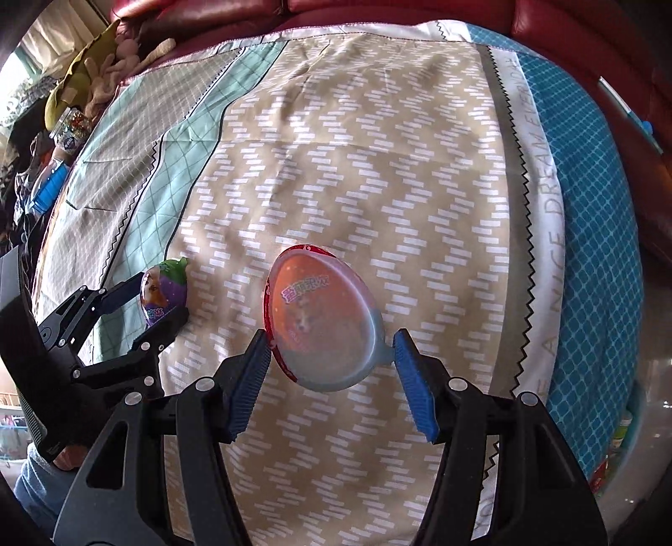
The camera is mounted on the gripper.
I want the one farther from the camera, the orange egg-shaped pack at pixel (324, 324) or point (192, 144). Point (192, 144)
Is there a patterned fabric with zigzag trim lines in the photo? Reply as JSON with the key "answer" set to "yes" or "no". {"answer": "yes"}
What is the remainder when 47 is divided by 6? The remainder is 5
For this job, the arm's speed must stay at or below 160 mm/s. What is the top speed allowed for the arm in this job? The arm may move at no more than 160 mm/s.
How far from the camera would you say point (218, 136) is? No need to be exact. 226 mm
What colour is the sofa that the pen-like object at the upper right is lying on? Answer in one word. Red
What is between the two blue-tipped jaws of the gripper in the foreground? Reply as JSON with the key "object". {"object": "egg-shaped pack"}
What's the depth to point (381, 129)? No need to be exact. 196 mm
